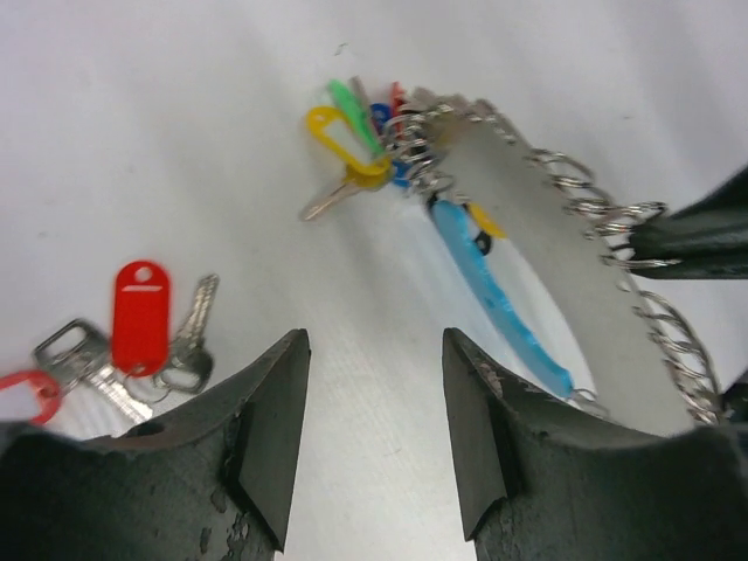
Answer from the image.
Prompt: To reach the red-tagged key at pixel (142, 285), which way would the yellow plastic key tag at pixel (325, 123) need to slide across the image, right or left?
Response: left

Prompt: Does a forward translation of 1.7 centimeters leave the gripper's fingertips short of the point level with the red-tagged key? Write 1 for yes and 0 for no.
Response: 1

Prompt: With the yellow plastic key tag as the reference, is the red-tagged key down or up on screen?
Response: down

